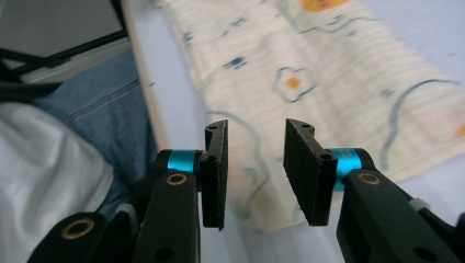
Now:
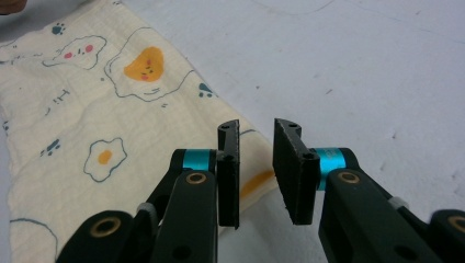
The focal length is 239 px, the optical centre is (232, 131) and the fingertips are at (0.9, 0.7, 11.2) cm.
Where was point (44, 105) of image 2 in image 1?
[220, 27]
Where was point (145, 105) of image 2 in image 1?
[328, 37]
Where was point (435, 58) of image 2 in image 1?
out of view
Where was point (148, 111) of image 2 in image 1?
[332, 42]
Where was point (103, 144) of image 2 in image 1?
[290, 71]
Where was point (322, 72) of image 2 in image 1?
out of view
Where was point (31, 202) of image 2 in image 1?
[228, 102]
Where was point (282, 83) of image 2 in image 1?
out of view
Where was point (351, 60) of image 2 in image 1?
out of view
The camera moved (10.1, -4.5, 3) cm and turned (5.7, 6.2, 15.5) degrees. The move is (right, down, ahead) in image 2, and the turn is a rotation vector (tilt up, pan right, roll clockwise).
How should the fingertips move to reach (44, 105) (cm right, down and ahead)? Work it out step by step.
Same point in image 1: (220, 27)
Lens distortion: small
Without the rotation = (220, 27) rotated by (-5.7, -6.2, -15.5) degrees = (171, 63)
Shift in x = 171 − 44 = 127 px
Pixels from centre = 171 − 232 = -61 px
Depth = (focal length × move right − pixels from centre × move ahead) / shift = (239 × 10.1 − (-61) × 3) / 127 = (2413.9 − (-183)) / 127 = 2596.9 / 127 = 20.4 cm
Right of the camera ≈ -16.2 cm
Down from the camera ≈ -2.2 cm
Offset = (right, down, depth) − fingertips = (-16.2, -2.2, 20.4) − (0.9, 0.7, 11.2) = (-17.1, -2.9, 9.2) cm
Between the fingers? no
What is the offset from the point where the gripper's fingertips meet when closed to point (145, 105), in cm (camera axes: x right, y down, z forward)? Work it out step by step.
Same point in image 1: (328, 37)
Lens distortion: small
Without the rotation = (328, 37) rotated by (-5.7, -6.2, -15.5) degrees = (273, 48)
Shift in x = 273 − 145 = 128 px
Pixels from centre = 273 − 232 = 41 px
Depth = (focal length × move right − pixels from centre × move ahead) / shift = (239 × 10.1 − 41 × 3) / 128 = (2413.9 − 123) / 128 = 2290.9 / 128 = 17.9 cm
Right of the camera = (x − centre x) × depth / focal length = (145 − 232) × 17.9 / 239 = -6.5 cm
Down from the camera = (y − centre y) × depth / focal length = (105 − 131) × 17.9 / 239 = -1.9 cm
Offset = (right, down, depth) − fingertips = (-6.5, -1.9, 17.9) − (0.9, 0.7, 11.2) = (-7.4, -2.6, 6.7) cm
Between the fingers? no
